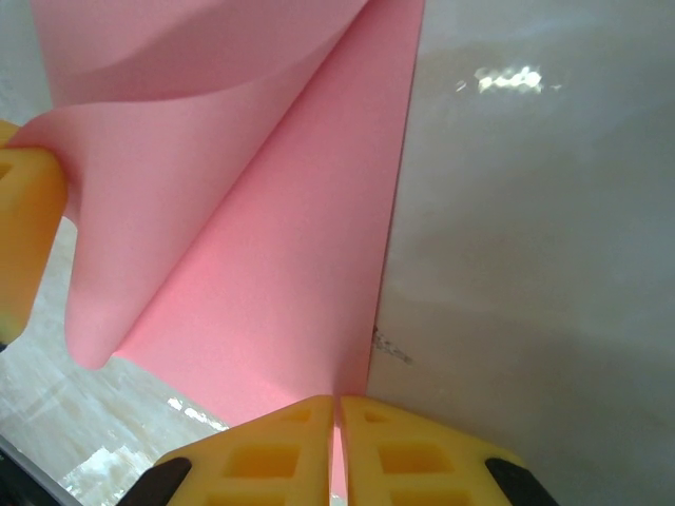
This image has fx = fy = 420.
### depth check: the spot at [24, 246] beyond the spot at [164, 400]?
No

